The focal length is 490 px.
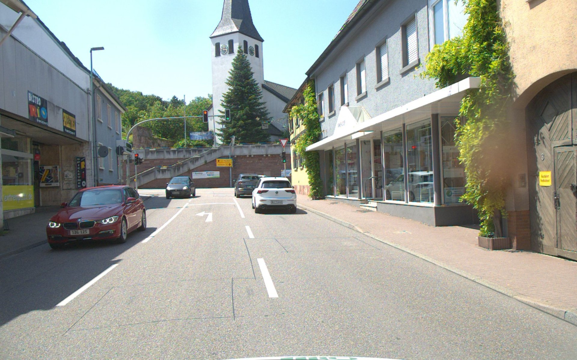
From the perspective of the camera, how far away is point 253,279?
7.31m

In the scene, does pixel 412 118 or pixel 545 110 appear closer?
pixel 545 110

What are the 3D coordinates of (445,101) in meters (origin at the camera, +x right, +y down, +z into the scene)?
(3.46, -1.64, 11.00)

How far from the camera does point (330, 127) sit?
24379 millimetres

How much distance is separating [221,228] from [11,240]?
5683 mm

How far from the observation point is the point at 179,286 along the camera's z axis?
6880mm

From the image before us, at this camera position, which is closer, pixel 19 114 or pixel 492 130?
pixel 492 130

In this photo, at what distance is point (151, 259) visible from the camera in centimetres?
946

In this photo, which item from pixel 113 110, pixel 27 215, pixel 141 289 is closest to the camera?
pixel 141 289

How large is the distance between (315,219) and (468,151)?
8164 mm

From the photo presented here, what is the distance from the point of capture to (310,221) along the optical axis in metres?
16.7

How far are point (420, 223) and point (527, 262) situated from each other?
5.66 metres

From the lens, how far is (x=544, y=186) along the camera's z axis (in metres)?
8.95

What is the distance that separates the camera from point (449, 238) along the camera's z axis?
1088cm

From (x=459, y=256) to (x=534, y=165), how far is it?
2.22 meters

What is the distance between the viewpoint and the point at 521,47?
8.93 metres

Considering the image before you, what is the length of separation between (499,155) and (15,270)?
9670mm

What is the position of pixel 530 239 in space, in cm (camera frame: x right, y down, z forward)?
(454, 114, 930)

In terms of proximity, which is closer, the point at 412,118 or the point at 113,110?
the point at 412,118

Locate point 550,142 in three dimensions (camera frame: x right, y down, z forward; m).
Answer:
(4.60, -0.60, 8.69)

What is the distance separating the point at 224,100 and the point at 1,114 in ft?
182

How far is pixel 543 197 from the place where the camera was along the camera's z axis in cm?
894

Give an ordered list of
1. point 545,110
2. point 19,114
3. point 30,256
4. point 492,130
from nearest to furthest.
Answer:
point 545,110
point 492,130
point 30,256
point 19,114
